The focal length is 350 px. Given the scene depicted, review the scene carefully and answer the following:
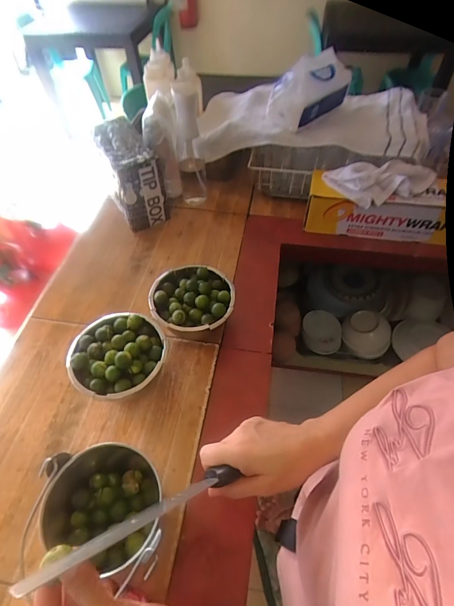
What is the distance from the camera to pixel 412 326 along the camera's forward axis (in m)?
1.363

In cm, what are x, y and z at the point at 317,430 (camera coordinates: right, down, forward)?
(9.6, 13.5, 37.0)

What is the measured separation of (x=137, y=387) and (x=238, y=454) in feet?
0.767

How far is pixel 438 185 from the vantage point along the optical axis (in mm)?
774

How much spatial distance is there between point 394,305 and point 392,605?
4.260 ft

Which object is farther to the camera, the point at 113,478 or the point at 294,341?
the point at 294,341

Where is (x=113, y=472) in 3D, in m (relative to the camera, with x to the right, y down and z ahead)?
(-0.160, 0.238, 0.490)

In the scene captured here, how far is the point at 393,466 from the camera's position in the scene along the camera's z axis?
23.2cm

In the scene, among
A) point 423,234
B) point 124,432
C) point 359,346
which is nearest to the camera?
point 124,432

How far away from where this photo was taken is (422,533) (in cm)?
20.1

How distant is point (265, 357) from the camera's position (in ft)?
2.158

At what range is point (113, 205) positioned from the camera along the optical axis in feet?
3.019

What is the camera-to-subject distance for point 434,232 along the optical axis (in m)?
0.782

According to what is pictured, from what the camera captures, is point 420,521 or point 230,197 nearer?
point 420,521

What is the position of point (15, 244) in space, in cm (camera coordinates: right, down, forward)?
(-82.5, -22.9, 136.0)

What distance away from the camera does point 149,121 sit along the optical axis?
793 millimetres

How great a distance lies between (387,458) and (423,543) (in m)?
0.052

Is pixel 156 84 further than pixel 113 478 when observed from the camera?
Yes

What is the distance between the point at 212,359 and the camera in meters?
0.651

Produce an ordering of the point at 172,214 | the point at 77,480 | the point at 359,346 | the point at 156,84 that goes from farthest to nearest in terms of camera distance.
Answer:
the point at 359,346
the point at 156,84
the point at 172,214
the point at 77,480

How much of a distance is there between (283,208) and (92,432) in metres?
0.680

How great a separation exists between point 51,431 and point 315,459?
0.439 metres

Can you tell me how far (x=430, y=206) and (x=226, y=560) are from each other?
76.2 cm
